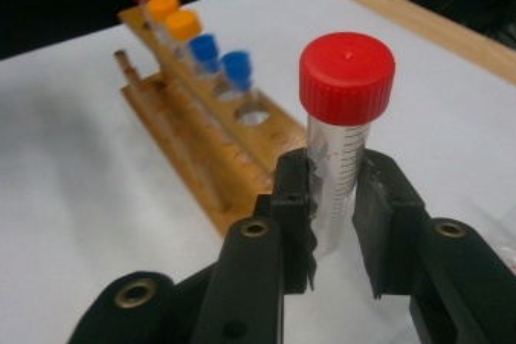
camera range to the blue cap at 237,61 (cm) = 18.3
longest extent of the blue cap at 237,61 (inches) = 0.8
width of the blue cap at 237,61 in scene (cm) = 1.4
